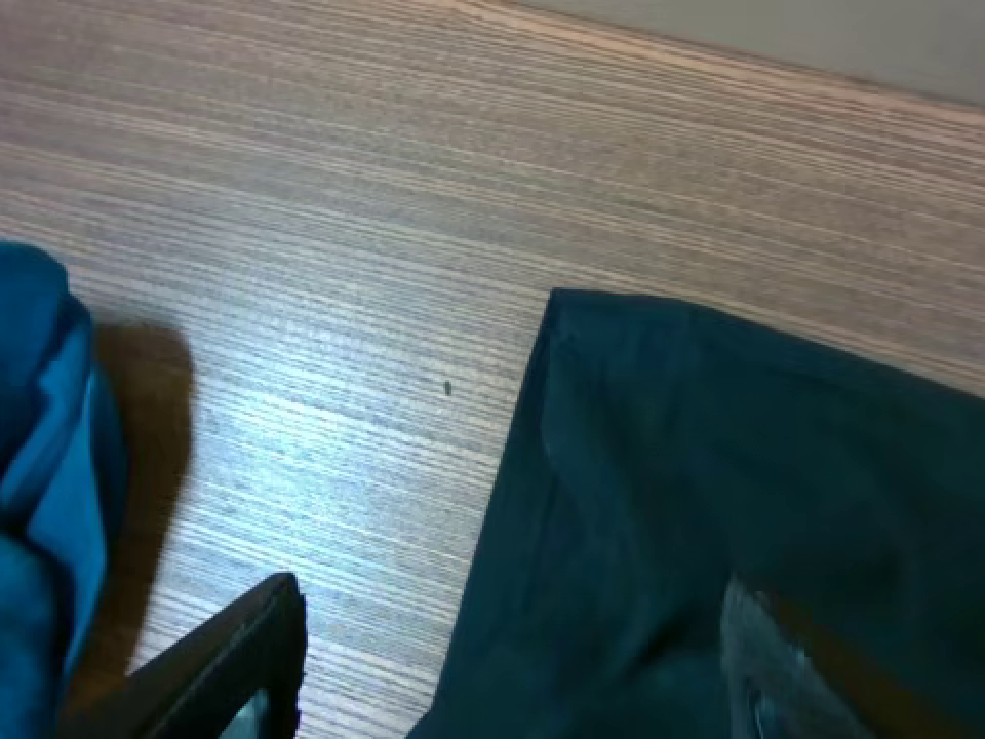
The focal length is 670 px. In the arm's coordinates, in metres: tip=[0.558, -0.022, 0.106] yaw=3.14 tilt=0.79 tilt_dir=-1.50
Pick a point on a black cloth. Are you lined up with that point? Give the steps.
Black cloth: at (846, 514)
Spot straight below the gripper: (543, 604)
Gap right in the image ≈ 0.091 m
Gap up in the image ≈ 0.026 m
Image right, in the arm's axes = (cos(yaw), sin(yaw)) = (cos(3.14), sin(3.14)) = (-1.000, 0.002)
Image up, in the arm's axes = (-sin(yaw), cos(yaw)) = (-0.002, -1.000)
Move = gap right * image right + gap up * image up = 0.091 * (-1.000, 0.002) + 0.026 * (-0.002, -1.000) = (-0.091, -0.026) m
Goal = tip + move = (0.558, -0.022) + (-0.091, -0.026) = (0.467, -0.048) m
Length of the move = sqrt((-0.091)^2 + (-0.026)^2) = 0.095 m
Lined up (within 0.02 m)? 0.095 >= 0.02, so no
